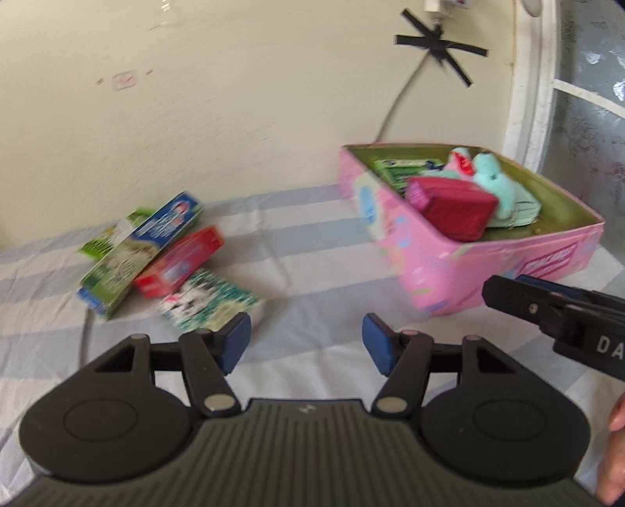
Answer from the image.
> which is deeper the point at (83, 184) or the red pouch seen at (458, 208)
The point at (83, 184)
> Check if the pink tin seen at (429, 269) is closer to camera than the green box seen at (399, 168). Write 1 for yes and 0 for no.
1
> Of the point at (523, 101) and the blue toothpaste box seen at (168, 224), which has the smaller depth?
The blue toothpaste box seen at (168, 224)
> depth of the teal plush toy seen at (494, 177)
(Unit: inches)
11.6 inches
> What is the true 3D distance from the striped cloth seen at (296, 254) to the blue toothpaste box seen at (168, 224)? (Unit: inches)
6.1 inches
